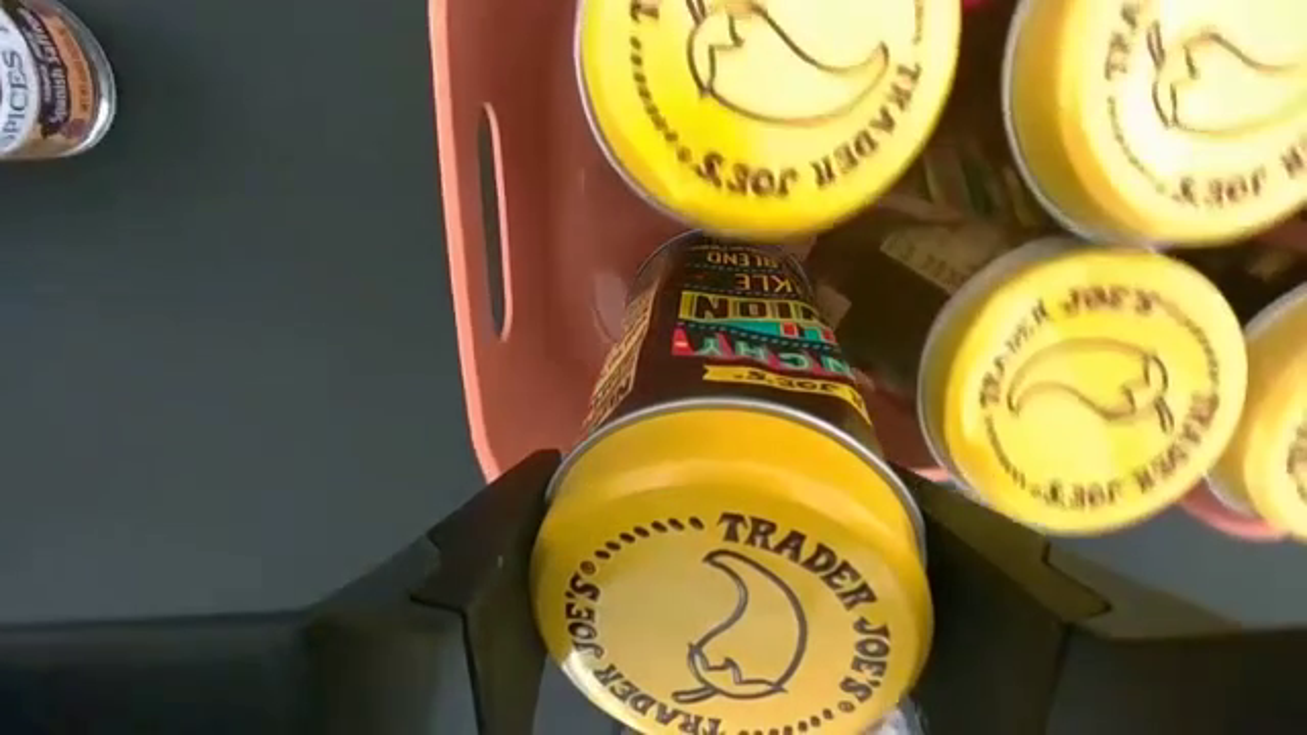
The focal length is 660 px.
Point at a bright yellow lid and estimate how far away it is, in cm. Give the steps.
Location: (764, 101)
Edges: (591, 119), (936, 119)
Size in pixels = 936 - 591 = 345 px
Real size: about 4.5 cm
Distance = focal length * real size / size in pixels = 660 * 4.5 / 345 = 8.6 cm
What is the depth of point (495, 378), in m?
0.133
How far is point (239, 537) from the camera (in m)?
0.224
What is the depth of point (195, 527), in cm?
22.2
